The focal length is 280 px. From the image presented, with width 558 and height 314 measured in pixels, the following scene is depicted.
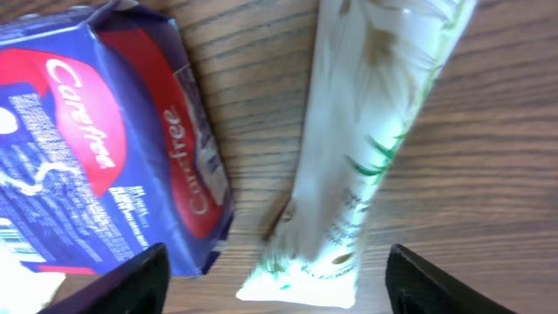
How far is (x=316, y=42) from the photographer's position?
0.13m

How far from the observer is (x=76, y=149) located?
10.9cm

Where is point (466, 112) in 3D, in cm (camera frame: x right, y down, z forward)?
(9.3, -2.1, 13.7)

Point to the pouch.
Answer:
(375,131)

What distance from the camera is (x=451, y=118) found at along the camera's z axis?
139mm

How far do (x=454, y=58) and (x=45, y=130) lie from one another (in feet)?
0.56

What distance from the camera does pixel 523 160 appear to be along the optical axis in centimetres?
14.5

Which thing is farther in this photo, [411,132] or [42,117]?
[411,132]

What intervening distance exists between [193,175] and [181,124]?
0.03m

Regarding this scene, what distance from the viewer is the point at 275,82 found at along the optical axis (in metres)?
0.14

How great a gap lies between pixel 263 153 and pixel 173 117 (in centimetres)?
6.0

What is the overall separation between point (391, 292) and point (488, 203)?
10.9 cm

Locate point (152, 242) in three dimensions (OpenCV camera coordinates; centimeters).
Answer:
(-5.7, 4.0, 13.0)

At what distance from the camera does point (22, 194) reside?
12.6cm

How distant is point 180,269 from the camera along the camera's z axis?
0.13 m

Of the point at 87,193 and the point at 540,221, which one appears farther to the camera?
the point at 540,221

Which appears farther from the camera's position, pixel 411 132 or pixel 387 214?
pixel 387 214

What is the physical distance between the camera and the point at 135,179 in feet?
0.37
